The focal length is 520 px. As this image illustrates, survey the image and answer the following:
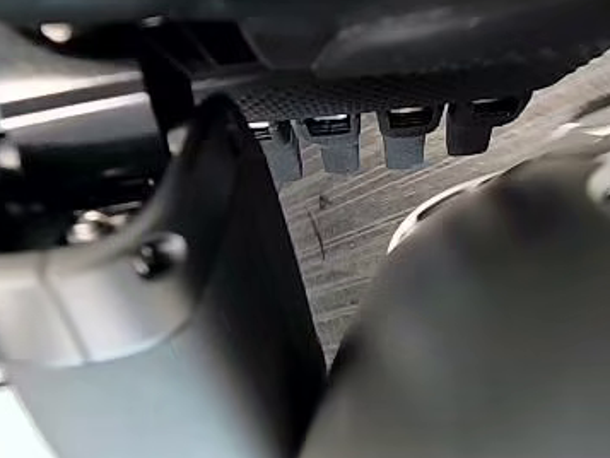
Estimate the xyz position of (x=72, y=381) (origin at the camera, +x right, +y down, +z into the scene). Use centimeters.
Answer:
(-2.4, 1.6, 5.6)

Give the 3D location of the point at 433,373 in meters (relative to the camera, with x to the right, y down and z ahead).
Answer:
(0.019, 0.022, 0.076)

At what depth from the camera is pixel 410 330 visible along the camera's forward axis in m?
0.085

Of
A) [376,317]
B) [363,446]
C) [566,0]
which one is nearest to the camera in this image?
[566,0]

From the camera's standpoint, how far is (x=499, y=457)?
60mm

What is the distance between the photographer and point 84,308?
53 millimetres

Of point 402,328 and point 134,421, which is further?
point 402,328

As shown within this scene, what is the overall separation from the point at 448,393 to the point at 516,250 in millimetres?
35

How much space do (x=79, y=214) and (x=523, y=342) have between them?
0.062 metres

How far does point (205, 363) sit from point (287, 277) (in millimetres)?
20

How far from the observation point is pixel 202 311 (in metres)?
0.057

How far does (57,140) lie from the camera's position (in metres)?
0.060

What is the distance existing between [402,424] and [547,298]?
3.1 cm

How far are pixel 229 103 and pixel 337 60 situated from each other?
0.016 metres

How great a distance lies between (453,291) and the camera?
88 millimetres

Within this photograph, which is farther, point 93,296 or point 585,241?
point 585,241

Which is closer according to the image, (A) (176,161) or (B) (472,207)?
(A) (176,161)

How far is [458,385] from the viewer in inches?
2.83

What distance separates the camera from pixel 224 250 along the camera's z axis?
6.0 centimetres

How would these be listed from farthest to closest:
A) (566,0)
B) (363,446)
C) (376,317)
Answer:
1. (376,317)
2. (363,446)
3. (566,0)

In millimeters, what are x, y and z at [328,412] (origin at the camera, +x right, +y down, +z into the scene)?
(4, 28, 79)

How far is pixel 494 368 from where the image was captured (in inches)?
2.84
